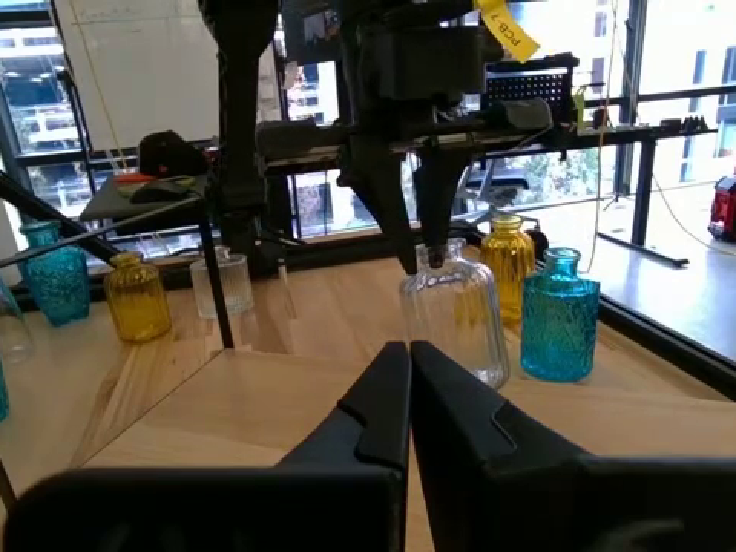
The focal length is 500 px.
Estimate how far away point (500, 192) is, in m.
3.497
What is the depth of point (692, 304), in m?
2.481
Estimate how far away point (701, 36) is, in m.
3.735
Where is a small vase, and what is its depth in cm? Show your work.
Location: (132, 284)
Opposite edges: (124, 254), (148, 340)
Apparent size = sqrt((148 - 124)^2 + (340 - 254)^2) = 89 px
Real size ≈ 10.2 cm
Depth = focal length * real size / apparent size = 500 * 10.2 / 89 = 57.3 cm
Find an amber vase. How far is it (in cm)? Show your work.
Location: (508, 244)
Opposite edges: (508, 215), (508, 324)
Apparent size = 324 - 215 = 109 px
Real size ≈ 11.8 cm
Depth = focal length * real size / apparent size = 500 * 11.8 / 109 = 54.1 cm
